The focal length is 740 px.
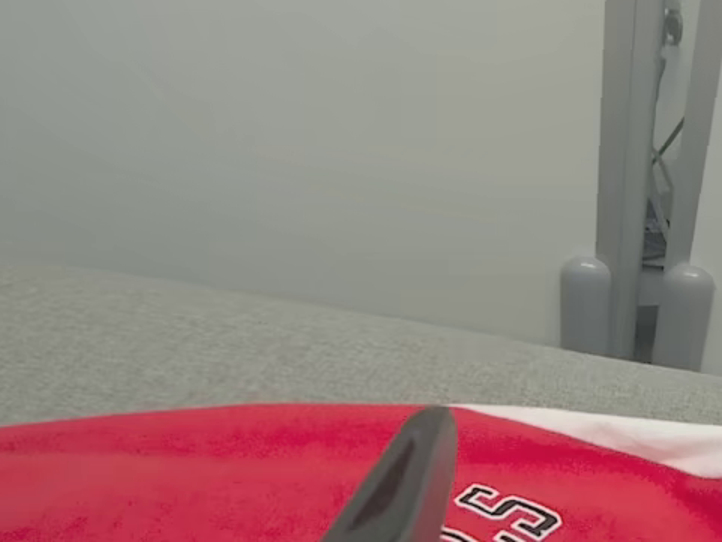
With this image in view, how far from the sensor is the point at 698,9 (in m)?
0.419

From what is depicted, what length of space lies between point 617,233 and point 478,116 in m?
0.126

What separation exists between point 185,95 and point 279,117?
0.250 ft

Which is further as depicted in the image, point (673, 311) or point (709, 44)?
point (673, 311)

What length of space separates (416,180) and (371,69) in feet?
0.266

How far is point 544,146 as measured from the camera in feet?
1.664

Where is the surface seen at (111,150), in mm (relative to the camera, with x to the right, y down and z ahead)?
(-189, -92, 689)

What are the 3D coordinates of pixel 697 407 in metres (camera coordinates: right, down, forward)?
(0.117, 0.048, 0.243)

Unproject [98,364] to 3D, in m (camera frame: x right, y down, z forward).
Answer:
(-0.088, 0.034, 0.294)

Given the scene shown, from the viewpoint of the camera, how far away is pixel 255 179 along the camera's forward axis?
0.637 m

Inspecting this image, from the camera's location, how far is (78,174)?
0.722 m

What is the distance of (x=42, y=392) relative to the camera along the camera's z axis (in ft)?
0.926

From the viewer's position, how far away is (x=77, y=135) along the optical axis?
2.284 feet

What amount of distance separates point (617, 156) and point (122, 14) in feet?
1.186

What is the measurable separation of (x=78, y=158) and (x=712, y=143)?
51.0 centimetres

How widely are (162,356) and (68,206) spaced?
0.493 m

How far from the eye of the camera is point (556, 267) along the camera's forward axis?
0.555m

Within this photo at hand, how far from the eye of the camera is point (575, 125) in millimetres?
488

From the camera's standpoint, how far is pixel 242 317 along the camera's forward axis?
0.318m
